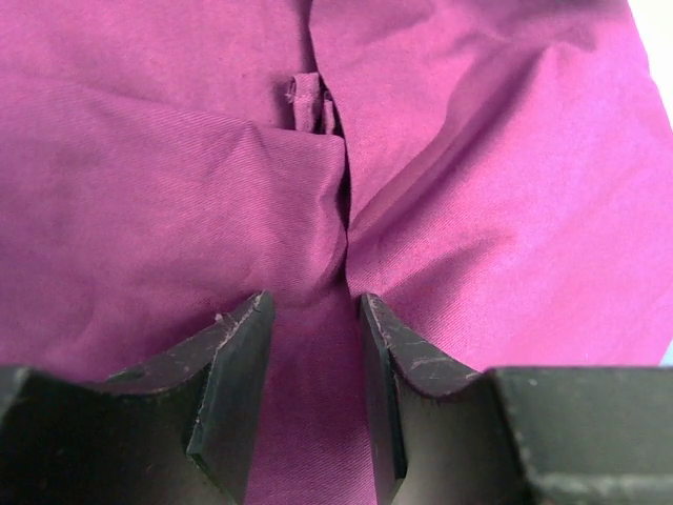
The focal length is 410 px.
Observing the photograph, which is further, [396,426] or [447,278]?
[447,278]

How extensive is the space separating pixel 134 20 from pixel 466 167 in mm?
114

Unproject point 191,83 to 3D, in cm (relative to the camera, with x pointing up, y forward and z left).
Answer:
(5.1, 12.1, 4.0)

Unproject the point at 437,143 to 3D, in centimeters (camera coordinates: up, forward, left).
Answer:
(4.3, 15.6, -4.2)

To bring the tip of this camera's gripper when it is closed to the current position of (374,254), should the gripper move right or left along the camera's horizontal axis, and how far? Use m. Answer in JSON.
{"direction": "right", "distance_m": 0.021}

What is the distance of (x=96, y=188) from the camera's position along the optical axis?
11.0 cm

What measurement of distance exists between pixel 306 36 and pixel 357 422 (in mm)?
132

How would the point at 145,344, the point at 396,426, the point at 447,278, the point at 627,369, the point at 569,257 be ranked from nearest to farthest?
the point at 627,369
the point at 396,426
the point at 145,344
the point at 447,278
the point at 569,257

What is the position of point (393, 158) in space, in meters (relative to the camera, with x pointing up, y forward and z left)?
(0.035, 0.148, -0.023)

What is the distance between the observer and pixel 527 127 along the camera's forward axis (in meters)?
0.157

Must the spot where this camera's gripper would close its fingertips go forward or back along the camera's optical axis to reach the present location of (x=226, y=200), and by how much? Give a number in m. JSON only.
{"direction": "back", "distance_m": 0.020}

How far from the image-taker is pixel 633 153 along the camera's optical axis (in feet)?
0.628

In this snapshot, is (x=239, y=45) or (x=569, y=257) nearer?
(x=239, y=45)

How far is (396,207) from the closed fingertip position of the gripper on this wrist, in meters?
0.046

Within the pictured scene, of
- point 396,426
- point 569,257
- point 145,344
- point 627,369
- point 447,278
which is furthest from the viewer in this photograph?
point 569,257

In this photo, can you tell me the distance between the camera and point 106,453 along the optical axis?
48 millimetres

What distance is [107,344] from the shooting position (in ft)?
0.386

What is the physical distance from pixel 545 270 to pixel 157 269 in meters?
0.146

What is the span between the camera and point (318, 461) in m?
0.136

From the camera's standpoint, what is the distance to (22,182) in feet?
0.334

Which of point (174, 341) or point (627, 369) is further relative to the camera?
point (174, 341)

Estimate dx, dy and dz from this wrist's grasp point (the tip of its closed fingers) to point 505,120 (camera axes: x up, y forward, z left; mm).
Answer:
(68, 5, -72)

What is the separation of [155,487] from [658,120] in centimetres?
25.1

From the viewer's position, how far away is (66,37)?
103 millimetres

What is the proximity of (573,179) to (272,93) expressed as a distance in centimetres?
12.7

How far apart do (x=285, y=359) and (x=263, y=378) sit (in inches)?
0.45

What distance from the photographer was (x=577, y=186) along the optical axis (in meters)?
0.172
